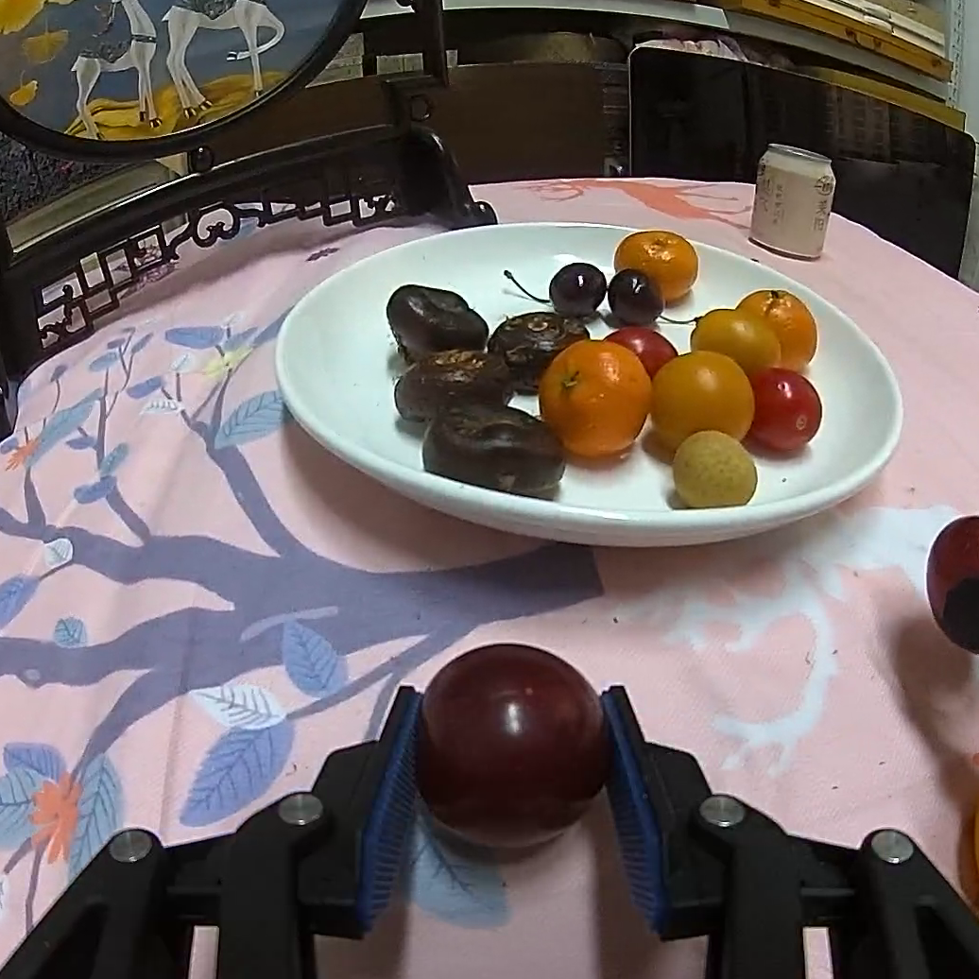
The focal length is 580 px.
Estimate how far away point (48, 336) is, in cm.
30.2
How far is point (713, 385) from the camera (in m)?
0.174
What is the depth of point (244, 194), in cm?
33.3
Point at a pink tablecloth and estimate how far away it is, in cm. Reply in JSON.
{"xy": [129, 803], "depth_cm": 11.8}
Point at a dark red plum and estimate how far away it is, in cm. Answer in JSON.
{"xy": [510, 745], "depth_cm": 9.3}
